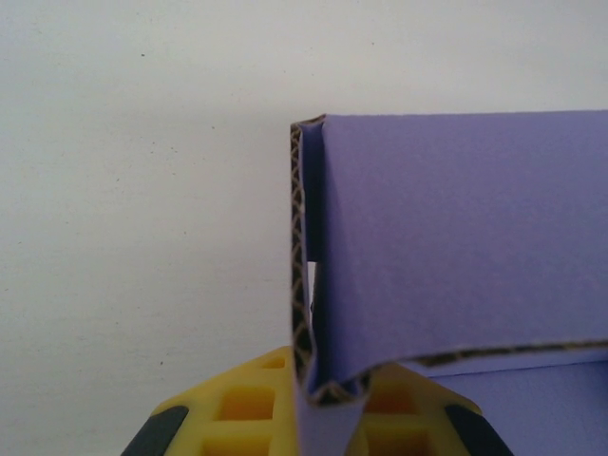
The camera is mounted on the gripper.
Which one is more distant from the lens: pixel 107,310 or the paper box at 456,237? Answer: pixel 107,310
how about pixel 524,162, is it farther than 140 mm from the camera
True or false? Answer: false
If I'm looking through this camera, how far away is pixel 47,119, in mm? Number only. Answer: 190
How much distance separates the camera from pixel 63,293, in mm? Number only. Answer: 158
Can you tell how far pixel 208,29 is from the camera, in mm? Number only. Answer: 248
